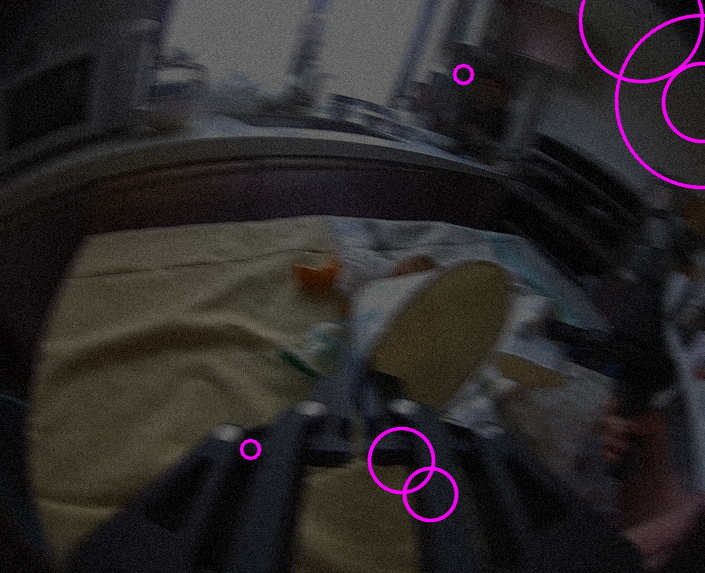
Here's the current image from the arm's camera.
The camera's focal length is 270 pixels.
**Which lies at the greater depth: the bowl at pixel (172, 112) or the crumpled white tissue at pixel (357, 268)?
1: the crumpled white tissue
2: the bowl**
2

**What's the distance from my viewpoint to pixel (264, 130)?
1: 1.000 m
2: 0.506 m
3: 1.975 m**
2

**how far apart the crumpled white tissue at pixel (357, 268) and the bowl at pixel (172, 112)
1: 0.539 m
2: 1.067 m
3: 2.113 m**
1

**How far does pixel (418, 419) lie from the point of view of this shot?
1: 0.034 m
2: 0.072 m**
2

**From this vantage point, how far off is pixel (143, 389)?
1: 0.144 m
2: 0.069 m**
1

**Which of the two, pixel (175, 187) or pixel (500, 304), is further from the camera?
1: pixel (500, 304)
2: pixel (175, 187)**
2

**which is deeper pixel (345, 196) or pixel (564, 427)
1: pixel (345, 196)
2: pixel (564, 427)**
1

